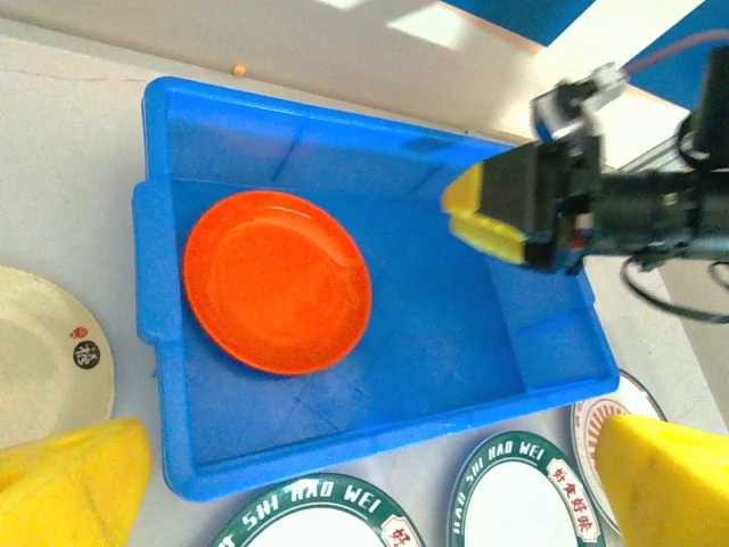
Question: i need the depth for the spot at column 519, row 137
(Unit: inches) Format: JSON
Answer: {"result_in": 25.5}

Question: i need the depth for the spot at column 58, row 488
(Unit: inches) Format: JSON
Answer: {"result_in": 2.6}

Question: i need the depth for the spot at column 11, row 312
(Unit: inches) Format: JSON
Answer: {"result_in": 10.6}

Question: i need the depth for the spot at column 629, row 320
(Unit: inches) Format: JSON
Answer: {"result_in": 23.7}

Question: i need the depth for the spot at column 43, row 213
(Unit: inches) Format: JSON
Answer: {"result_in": 11.8}

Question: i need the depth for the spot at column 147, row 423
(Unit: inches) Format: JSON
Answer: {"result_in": 11.1}

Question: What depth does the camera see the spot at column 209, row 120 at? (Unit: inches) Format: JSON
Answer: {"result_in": 11.8}

